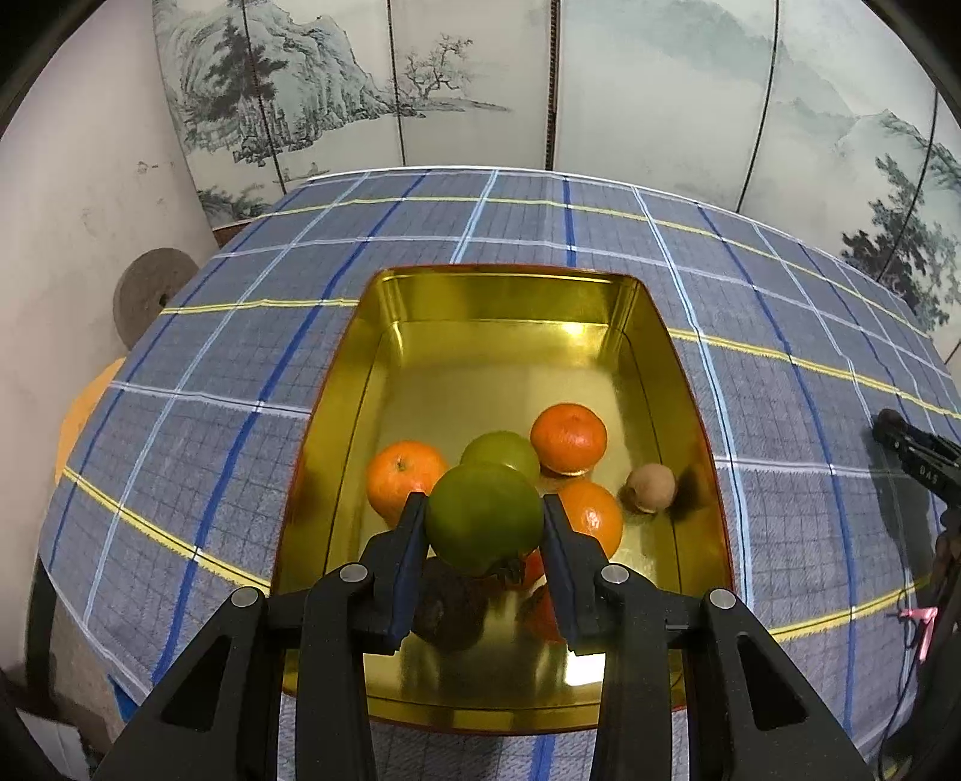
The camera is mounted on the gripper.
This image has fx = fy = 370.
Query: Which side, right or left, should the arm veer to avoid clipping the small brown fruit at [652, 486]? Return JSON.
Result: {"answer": "left"}
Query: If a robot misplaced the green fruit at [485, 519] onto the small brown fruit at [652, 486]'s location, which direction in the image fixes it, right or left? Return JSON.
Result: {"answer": "left"}
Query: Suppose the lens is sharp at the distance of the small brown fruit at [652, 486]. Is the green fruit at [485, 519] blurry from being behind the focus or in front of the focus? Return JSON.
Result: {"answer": "in front of the focus"}
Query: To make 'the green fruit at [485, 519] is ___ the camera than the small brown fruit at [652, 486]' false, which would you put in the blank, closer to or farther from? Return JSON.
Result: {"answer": "farther from"}
